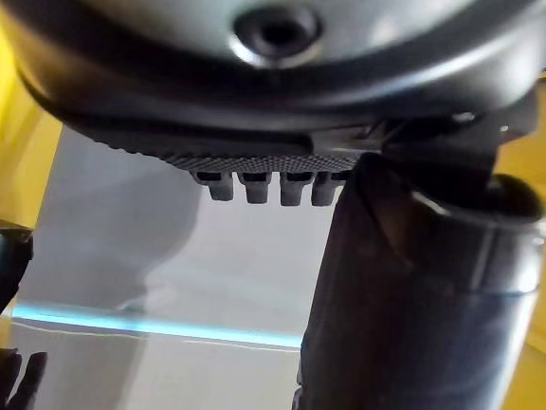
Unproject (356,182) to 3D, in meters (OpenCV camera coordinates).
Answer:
(0.019, -0.005, 0.064)

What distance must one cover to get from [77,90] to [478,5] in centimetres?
6.5

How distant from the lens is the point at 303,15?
0.044 meters

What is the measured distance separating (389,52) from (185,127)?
3.8 cm

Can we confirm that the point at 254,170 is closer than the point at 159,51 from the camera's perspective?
No

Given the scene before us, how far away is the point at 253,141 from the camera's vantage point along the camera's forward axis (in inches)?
2.37

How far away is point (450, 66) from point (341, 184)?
0.079m

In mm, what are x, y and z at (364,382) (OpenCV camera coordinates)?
(19, 38, 58)

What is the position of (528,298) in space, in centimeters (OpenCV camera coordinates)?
(4.3, 1.6, 4.7)

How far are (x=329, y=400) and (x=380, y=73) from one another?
0.072 meters

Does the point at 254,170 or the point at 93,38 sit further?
the point at 254,170

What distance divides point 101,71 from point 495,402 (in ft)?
0.303

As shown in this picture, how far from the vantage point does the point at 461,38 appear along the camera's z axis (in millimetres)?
44

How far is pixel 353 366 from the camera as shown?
6.0cm

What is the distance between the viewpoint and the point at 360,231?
0.198ft

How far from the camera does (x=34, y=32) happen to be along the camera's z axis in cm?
4.5

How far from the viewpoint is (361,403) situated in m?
0.059

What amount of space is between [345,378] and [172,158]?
0.225ft

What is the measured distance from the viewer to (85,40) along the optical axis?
0.148ft

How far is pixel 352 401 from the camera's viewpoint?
6.1cm
